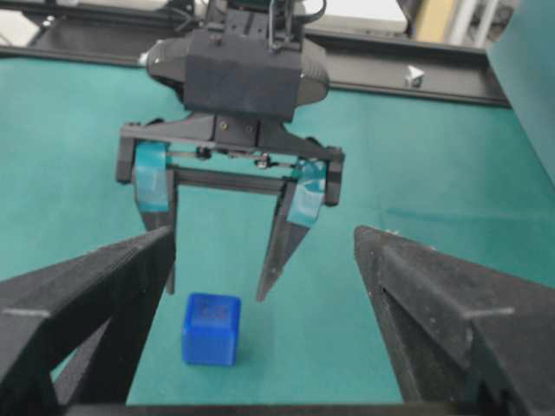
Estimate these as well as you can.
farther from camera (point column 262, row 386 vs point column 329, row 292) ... Point column 329, row 292.
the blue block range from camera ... 39.2 centimeters.
